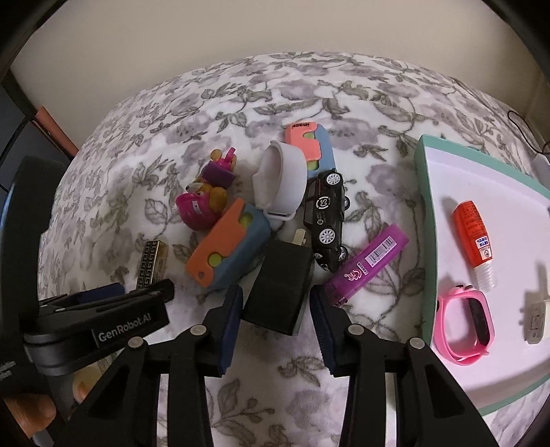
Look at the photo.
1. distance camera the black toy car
13.3 centimeters
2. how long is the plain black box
4.9 centimeters
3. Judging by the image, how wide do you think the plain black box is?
2.8 centimeters
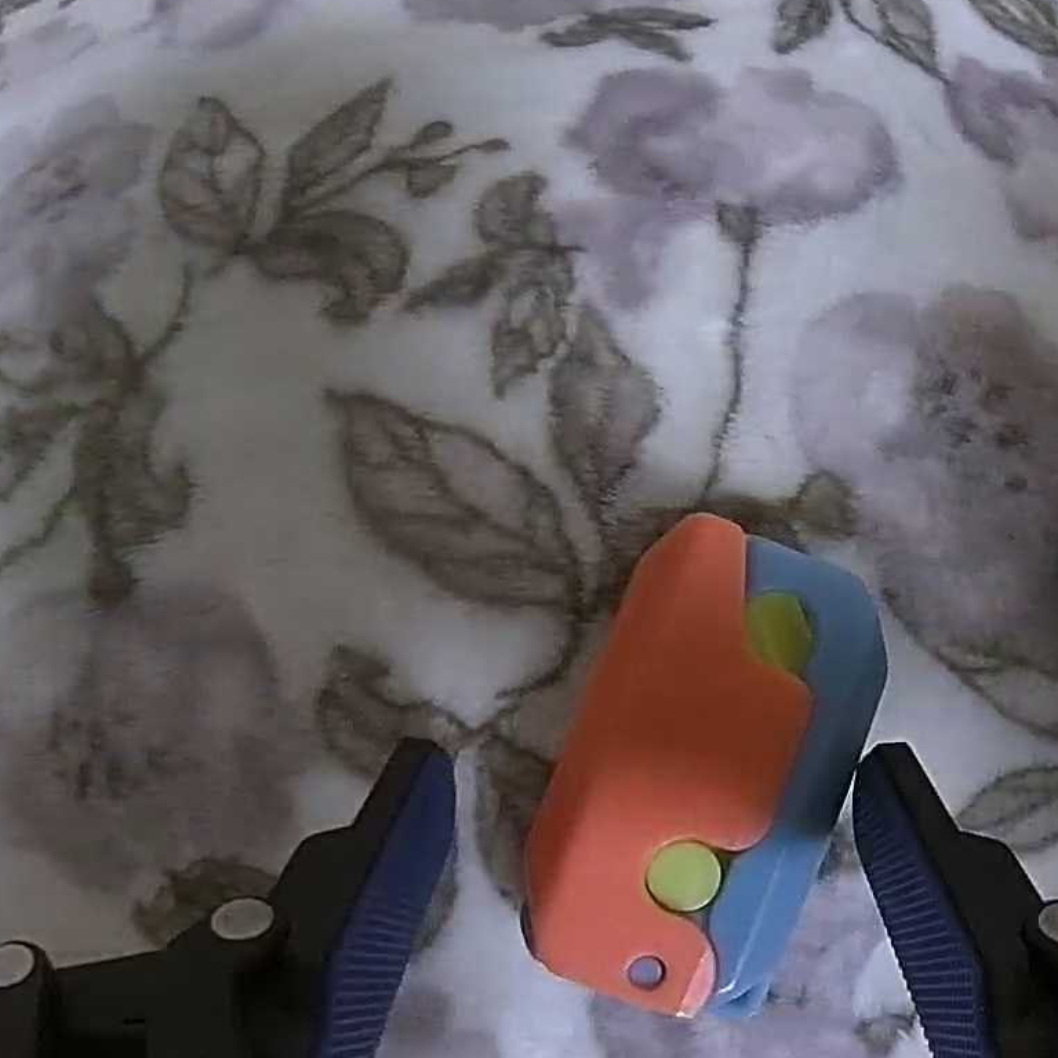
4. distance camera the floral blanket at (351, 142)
15.5 centimeters
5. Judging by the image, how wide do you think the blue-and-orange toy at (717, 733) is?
4.0 centimeters
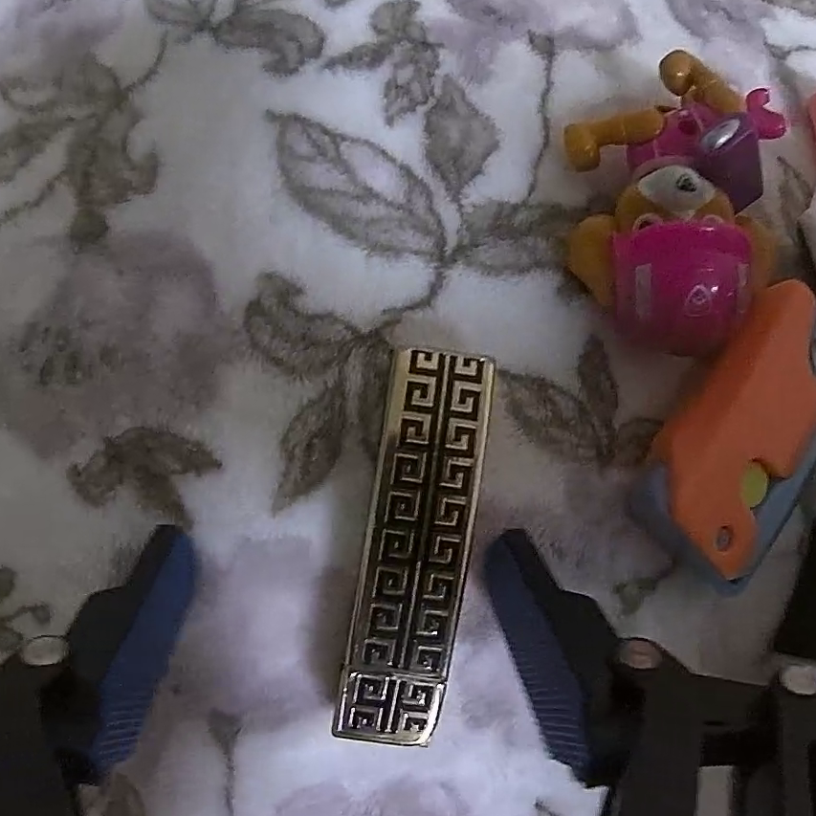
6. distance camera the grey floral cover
13.7 centimeters
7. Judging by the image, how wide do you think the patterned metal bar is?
2.1 centimeters
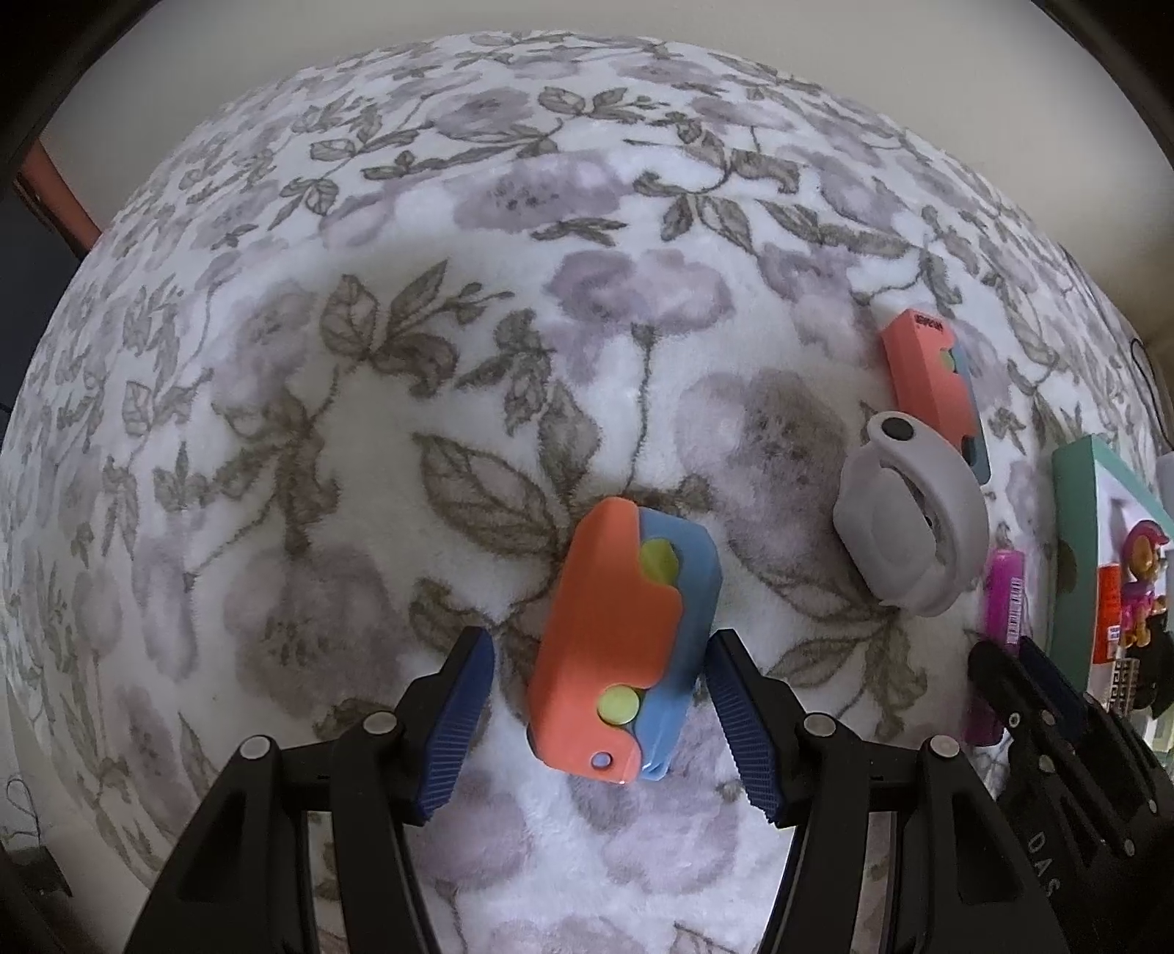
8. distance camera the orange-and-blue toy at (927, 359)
12.6 centimeters
